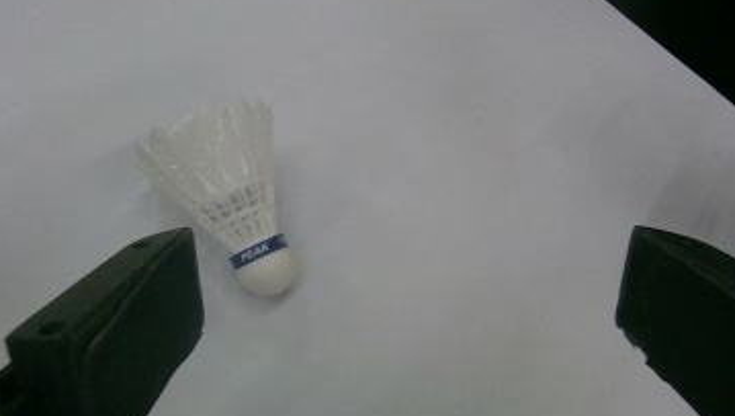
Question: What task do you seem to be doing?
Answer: I seem to be reaching to pick up a shuttlecock.

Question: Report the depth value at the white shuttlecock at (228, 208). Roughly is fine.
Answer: approx. 0.18m

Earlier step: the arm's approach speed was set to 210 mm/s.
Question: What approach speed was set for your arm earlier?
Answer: 210 mm/s

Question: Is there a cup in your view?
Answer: No, there is no cup.

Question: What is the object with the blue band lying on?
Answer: A plain whitish surface

